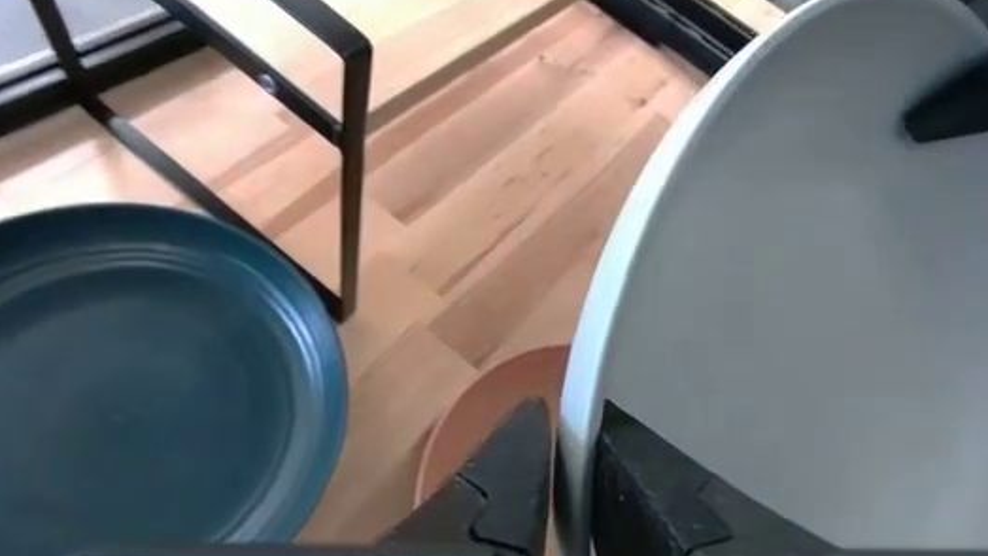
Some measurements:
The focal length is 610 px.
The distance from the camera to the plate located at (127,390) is 27.5 centimeters.
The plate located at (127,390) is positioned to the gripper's left.
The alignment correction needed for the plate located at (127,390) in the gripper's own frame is 18.7 centimeters to the left and 6.9 centimeters down.
